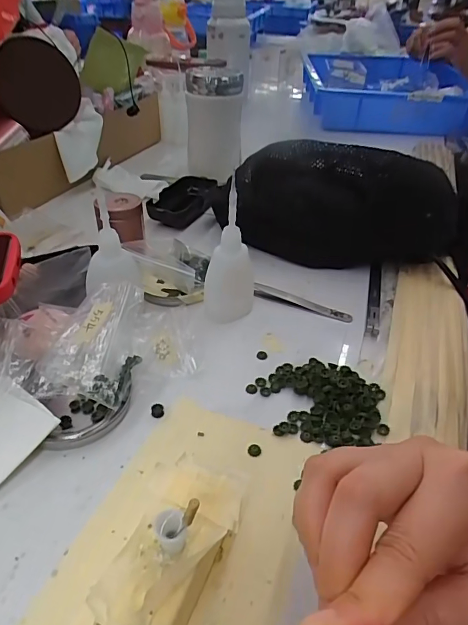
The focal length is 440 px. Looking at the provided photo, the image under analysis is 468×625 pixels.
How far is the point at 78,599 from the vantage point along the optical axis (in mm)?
208

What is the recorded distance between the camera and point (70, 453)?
27.2 cm

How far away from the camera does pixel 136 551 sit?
0.644ft

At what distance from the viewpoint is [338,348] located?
359 mm

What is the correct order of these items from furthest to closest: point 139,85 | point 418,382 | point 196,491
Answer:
1. point 139,85
2. point 418,382
3. point 196,491

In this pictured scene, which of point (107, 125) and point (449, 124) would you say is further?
point (449, 124)

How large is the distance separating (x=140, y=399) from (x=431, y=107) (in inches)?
31.37

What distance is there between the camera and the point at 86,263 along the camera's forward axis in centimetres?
34.9

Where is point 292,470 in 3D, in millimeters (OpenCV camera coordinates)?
(35, 96, 267)

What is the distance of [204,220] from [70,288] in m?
0.22

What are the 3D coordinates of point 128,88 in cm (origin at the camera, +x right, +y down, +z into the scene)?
(-15.6, -33.1, 64.7)

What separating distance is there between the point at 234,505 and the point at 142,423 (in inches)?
3.88

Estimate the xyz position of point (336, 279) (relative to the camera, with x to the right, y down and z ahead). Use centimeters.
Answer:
(10.4, -3.3, 44.3)

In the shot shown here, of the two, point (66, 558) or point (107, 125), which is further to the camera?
point (107, 125)

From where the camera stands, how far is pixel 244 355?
1.147 feet

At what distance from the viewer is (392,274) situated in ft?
1.47

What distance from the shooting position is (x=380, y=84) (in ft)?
3.69

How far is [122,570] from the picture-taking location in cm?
18.8

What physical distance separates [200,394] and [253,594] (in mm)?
130

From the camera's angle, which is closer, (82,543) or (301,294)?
(82,543)

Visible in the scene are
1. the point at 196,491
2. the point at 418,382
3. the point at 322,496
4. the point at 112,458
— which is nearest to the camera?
the point at 322,496

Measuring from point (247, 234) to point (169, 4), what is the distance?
0.95 meters

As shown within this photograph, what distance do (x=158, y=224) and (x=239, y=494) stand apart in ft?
1.20
